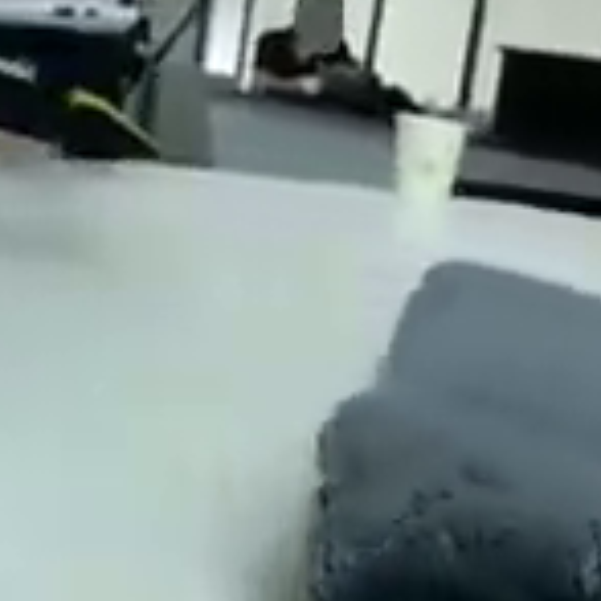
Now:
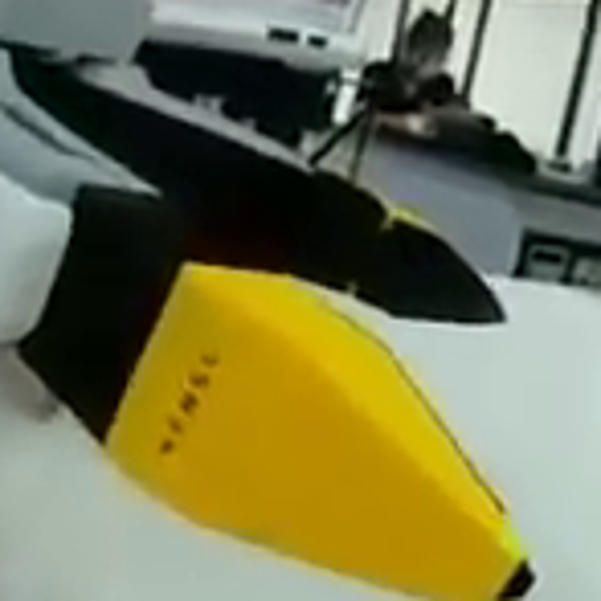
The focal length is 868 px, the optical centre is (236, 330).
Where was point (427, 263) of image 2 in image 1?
[88, 122]
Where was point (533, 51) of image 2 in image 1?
[431, 8]
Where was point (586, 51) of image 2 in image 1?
[481, 5]
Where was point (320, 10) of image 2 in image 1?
out of view
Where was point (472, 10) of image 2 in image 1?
out of view
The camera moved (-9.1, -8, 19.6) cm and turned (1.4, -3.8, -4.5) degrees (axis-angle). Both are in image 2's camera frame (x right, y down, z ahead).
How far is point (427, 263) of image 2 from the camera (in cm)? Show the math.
Match in image 1: (88, 122)
Lens distortion: too large to triangulate
Depth by eye ~ 23.3 cm
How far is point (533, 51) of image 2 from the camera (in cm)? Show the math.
Match in image 1: (431, 8)
Lens distortion: too large to triangulate
Depth by eye ~ 455.7 cm
